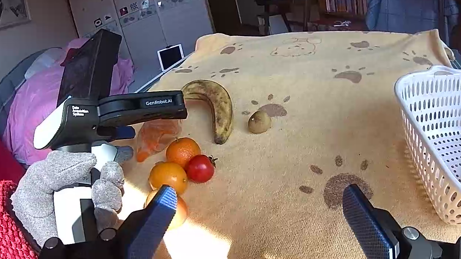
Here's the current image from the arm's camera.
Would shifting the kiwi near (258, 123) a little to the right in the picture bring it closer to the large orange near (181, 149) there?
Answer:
no
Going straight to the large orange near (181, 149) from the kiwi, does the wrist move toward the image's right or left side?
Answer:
left
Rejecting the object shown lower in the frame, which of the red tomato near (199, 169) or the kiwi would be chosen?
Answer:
the kiwi
